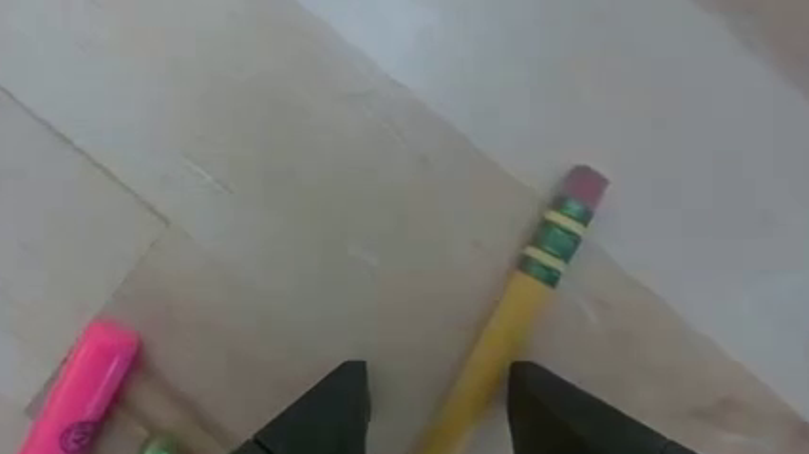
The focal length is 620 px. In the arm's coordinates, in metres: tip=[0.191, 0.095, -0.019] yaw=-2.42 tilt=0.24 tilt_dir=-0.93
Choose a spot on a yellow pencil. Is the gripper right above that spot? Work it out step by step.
Yellow pencil: at (502, 344)
Going straight down, the gripper lands at: (440, 386)
Offset right in the image ≈ 0.011 m
Offset up in the image ≈ 0.008 m
Image right, in the arm's axes = (cos(yaw), sin(yaw)) = (cos(-2.42), sin(-2.42)) = (-0.751, -0.661)
Image up, in the arm's axes = (-sin(yaw), cos(yaw)) = (0.661, -0.751)
Move = offset right · image right + offset up · image up = 0.011 · (-0.751, -0.661) + 0.008 · (0.661, -0.751) = (-0.003, -0.013) m
New position = tip + move = (0.191, 0.095) + (-0.003, -0.013) = (0.188, 0.082) m
Distance to move = √((-0.003)² + (-0.013)²) = 0.013 m
Lined up (within 0.02 m)? 0.013 < 0.02, so yes
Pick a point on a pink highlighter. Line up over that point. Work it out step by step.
Pink highlighter: at (65, 439)
Going straight down, the gripper lands at: (440, 386)
Offset right in the image ≈ -0.063 m
Offset up in the image ≈ -0.008 m
Image right, in the arm's axes = (cos(yaw), sin(yaw)) = (cos(-2.42), sin(-2.42)) = (-0.751, -0.661)
Image up, in the arm's axes = (-sin(yaw), cos(yaw)) = (0.661, -0.751)
Move = offset right · image right + offset up · image up = -0.063 · (-0.751, -0.661) + (-0.008) · (0.661, -0.751) = (0.042, 0.048) m
New position = tip + move = (0.191, 0.095) + (0.042, 0.048) = (0.233, 0.143) m
Distance to move = √(0.042² + 0.048²) = 0.064 m
Lined up to begin with (within 0.02 m)? 0.064 ≥ 0.02, so no
